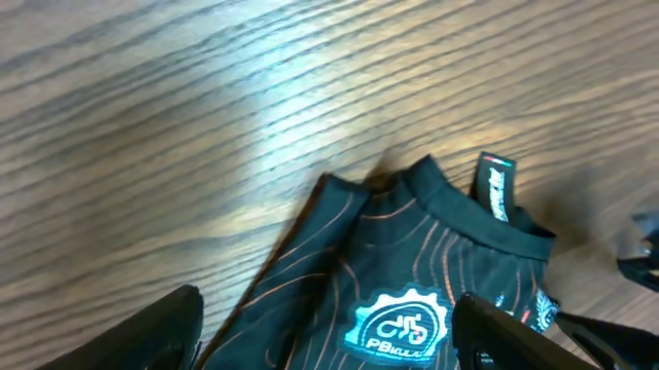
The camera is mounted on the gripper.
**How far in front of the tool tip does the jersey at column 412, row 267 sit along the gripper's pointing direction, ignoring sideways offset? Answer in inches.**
Something like 2.5 inches.

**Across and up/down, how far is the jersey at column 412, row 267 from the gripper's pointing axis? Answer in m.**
Move 0.042 meters right and 0.040 meters down.

